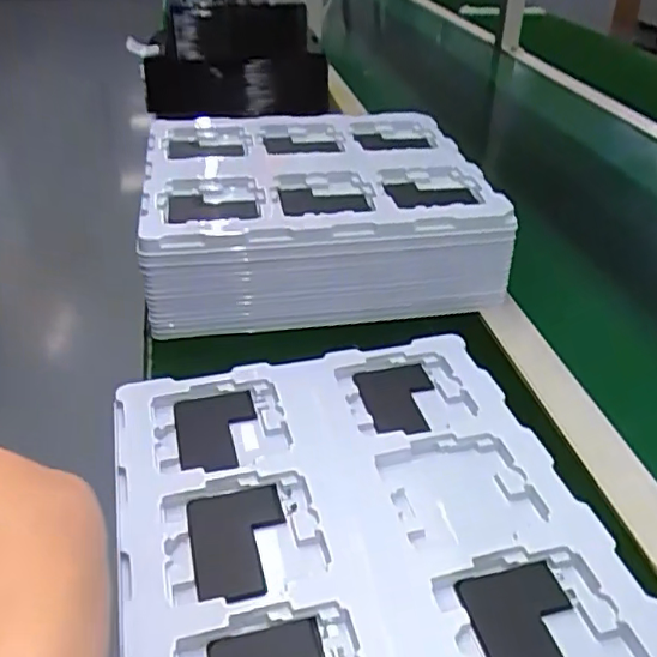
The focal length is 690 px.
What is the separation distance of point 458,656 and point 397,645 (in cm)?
3.1

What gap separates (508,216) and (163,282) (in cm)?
29.4

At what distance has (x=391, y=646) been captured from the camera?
351mm

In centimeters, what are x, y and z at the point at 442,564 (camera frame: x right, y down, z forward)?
(6.5, 13.5, 39.5)

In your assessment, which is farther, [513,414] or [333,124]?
[333,124]

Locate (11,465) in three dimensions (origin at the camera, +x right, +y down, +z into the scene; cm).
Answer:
(-14.3, 6.2, 31.1)

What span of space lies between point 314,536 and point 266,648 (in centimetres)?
7.2

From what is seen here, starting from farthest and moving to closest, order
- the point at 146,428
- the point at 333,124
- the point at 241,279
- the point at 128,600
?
the point at 333,124 → the point at 241,279 → the point at 146,428 → the point at 128,600

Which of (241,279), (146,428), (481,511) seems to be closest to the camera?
(481,511)

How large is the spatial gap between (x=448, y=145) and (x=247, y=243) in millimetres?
279

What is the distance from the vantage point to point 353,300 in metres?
0.602

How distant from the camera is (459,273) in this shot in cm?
60.6

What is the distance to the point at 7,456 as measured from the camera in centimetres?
31.7

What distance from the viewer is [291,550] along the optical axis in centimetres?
40.8

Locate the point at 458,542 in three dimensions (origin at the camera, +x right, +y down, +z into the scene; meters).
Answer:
(0.077, 0.127, 0.410)

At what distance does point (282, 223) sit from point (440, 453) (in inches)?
8.87

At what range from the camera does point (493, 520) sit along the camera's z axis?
426 millimetres

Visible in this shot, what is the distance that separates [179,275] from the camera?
562mm

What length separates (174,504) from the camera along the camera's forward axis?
437mm

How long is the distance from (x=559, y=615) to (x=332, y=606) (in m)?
0.123

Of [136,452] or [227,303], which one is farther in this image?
[227,303]

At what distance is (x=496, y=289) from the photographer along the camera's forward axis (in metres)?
0.626
